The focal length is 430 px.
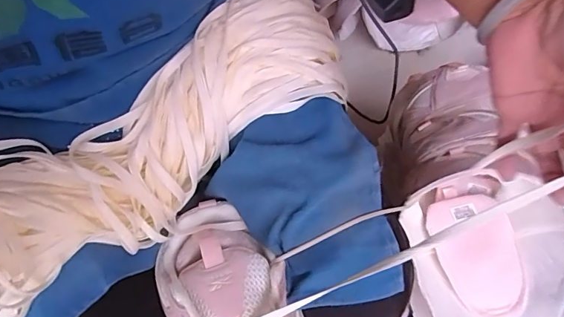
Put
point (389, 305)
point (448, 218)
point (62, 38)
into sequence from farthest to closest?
point (448, 218) > point (389, 305) > point (62, 38)

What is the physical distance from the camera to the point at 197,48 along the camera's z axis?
0.345 metres

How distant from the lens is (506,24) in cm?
28.9

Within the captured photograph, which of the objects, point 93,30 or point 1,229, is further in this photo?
point 1,229

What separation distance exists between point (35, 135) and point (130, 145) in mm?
73

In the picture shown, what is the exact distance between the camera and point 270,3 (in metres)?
0.357

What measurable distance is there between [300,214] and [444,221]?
199 mm

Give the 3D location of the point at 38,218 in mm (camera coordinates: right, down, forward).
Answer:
(-179, 44, 314)

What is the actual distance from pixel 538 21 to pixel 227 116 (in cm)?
23.5

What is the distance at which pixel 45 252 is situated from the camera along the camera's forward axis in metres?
0.323

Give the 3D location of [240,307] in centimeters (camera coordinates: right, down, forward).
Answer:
(-3.1, 10.9, 32.3)

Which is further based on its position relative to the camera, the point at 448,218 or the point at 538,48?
the point at 448,218

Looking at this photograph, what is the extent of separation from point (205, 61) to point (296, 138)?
0.098 meters

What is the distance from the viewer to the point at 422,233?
0.465 meters

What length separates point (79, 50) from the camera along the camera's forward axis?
277 mm

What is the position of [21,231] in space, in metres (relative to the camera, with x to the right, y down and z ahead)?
(-0.192, 0.053, 0.315)

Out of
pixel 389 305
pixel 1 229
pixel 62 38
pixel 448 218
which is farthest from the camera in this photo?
pixel 448 218

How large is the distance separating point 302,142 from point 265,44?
0.090 metres

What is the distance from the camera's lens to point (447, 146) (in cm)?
44.1

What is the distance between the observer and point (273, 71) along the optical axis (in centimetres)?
35.7

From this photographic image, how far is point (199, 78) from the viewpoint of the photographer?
341 mm

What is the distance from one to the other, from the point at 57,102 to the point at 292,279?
0.225m

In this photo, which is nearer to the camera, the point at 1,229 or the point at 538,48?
the point at 538,48
